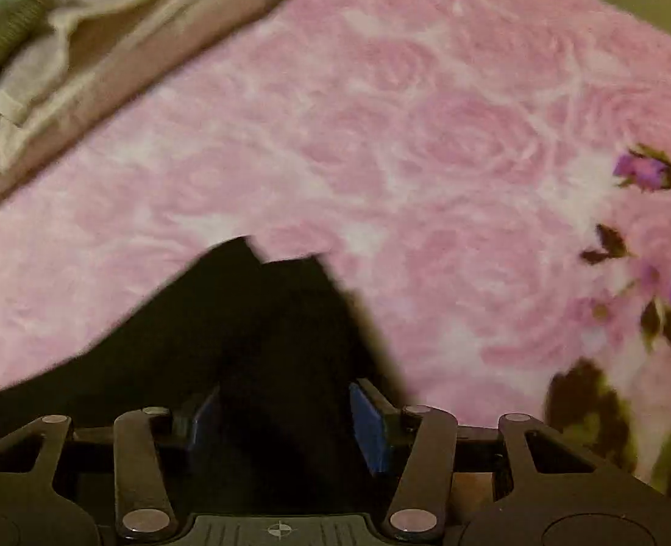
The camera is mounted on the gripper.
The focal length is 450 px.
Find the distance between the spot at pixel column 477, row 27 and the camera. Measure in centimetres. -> 38.7 cm.
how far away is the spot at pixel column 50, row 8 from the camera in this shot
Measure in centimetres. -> 48.0 cm.
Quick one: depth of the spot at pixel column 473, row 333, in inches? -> 8.9 in.
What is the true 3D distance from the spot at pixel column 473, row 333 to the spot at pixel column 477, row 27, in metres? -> 0.320 m.
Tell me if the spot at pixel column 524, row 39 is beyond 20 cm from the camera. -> Yes.
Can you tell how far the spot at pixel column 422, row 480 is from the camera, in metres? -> 0.069 m.
